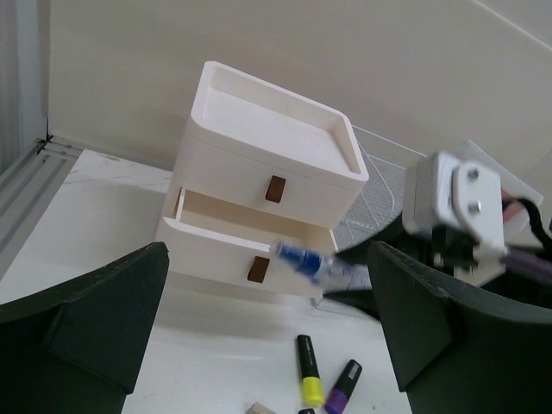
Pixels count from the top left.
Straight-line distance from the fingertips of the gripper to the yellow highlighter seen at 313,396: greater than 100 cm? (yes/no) No.
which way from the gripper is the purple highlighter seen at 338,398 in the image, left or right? right
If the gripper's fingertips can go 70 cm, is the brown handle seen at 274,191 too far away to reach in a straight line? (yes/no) No.
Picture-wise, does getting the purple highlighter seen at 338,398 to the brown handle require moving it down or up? up
